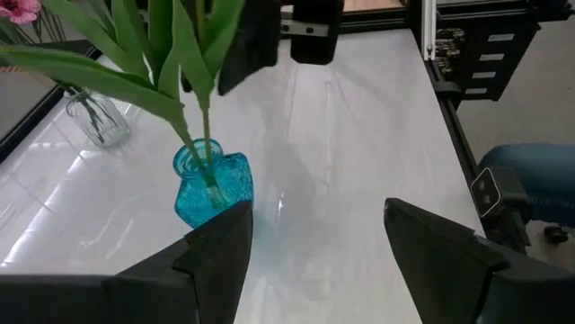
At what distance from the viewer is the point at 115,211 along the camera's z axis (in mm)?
395

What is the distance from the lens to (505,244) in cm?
29.5

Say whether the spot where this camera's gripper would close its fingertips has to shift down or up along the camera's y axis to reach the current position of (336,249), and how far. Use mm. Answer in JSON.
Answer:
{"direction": "down", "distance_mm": 75}

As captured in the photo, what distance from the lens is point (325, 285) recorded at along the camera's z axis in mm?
301

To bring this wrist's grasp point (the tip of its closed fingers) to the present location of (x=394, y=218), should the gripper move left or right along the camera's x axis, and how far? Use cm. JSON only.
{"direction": "right", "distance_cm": 2.5}

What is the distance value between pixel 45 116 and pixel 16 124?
4.4cm

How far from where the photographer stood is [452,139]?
0.41 meters

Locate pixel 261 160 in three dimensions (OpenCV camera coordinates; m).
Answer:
(-0.040, -0.006, 0.422)

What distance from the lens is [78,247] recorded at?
14.39 inches

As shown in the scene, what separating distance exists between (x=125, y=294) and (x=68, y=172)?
526 mm

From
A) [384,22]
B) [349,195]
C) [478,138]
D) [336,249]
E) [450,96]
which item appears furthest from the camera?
[478,138]

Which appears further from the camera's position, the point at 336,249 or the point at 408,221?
the point at 336,249

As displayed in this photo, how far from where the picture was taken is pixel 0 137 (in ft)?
1.67

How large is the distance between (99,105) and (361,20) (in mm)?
540

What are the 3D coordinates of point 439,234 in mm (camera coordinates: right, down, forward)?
(38, 18, 74)

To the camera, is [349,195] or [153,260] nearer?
[153,260]

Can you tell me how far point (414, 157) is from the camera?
38.9 cm

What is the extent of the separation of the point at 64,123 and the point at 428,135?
62.8 cm

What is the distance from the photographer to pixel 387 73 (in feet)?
1.69

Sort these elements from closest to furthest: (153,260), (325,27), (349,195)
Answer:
(153,260)
(325,27)
(349,195)

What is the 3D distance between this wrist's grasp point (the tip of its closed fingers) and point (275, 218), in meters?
0.26

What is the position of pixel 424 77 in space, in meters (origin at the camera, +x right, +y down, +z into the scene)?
(0.229, -0.148, 0.492)

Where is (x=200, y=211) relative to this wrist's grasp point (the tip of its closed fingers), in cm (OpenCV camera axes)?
(-9.6, 2.6, 16.9)

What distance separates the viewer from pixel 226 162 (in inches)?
11.41

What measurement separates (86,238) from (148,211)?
0.269 ft

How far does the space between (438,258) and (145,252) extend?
14.14 inches

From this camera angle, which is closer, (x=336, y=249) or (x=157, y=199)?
(x=336, y=249)
